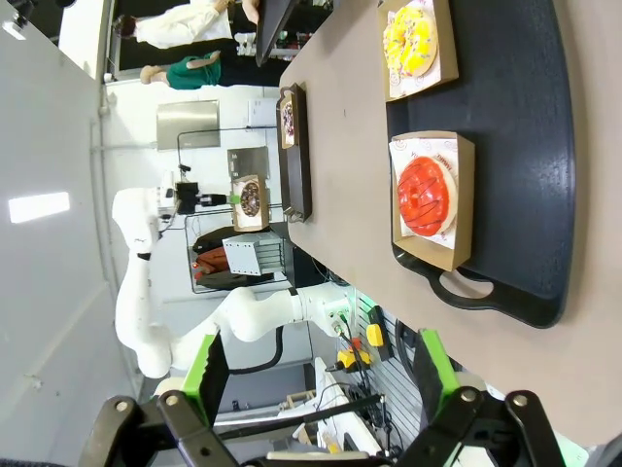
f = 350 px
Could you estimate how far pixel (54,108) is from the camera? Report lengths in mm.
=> It's about 2437 millimeters away.
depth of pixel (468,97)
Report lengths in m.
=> 0.332 meters from the camera.
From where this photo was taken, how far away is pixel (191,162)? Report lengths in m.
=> The camera is 4.075 meters from pixel (191,162).
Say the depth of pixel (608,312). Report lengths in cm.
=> 20.4 centimeters, roughly.
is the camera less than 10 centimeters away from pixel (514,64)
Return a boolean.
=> false
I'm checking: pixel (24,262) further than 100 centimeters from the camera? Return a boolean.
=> true
